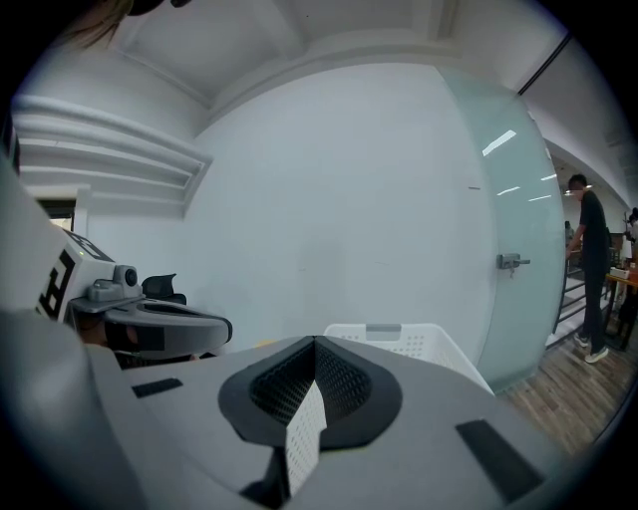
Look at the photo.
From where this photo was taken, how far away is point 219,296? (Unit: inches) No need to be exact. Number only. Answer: 44
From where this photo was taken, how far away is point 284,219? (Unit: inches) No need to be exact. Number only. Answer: 35
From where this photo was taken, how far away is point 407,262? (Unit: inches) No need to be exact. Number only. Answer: 29
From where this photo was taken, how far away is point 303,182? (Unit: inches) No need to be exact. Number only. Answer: 33
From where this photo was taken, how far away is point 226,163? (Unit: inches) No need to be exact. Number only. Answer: 39
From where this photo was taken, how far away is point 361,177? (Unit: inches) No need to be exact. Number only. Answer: 29
